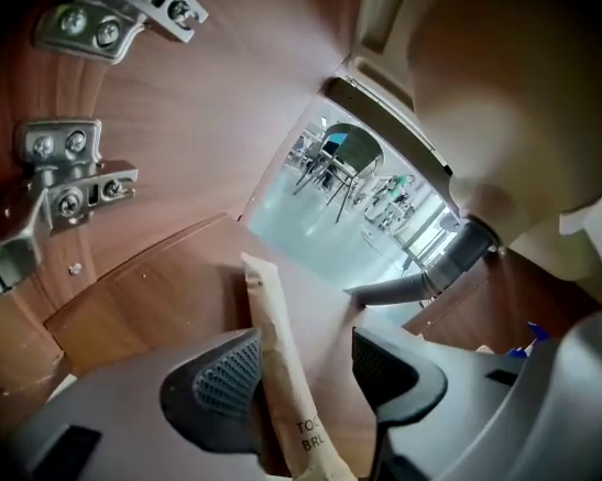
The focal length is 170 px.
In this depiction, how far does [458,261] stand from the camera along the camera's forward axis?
14.0 centimetres

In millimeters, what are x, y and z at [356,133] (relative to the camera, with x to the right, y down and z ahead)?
(385, -767, 1045)

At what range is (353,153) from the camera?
1114mm

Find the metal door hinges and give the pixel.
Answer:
(68,184)

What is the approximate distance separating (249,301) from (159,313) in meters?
0.08

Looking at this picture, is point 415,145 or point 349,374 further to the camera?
point 415,145

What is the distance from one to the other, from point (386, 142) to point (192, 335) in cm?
38.1

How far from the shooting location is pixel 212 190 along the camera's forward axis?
7.00 inches

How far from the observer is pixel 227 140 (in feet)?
0.46

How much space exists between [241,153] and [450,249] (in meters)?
0.27

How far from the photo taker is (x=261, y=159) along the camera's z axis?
244 millimetres

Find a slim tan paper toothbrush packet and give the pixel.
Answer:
[274, 331]

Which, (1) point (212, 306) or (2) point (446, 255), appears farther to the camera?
(2) point (446, 255)

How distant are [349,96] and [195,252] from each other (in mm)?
345

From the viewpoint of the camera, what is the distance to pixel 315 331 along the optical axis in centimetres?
17.0

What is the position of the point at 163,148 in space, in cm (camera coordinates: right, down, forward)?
(-8.6, -5.8, 8.0)

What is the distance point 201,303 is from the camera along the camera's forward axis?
124mm

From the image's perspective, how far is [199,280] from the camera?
0.456 ft

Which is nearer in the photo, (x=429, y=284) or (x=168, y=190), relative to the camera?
(x=168, y=190)
